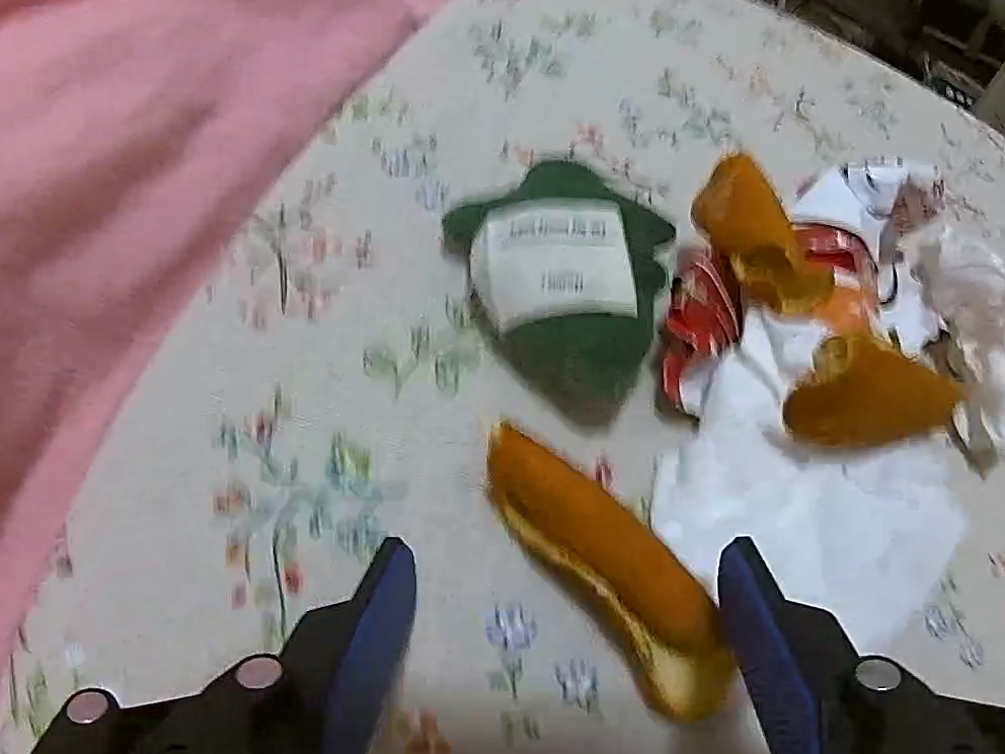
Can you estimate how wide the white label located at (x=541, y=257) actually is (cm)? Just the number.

3.8

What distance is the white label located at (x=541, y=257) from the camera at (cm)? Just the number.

14.3

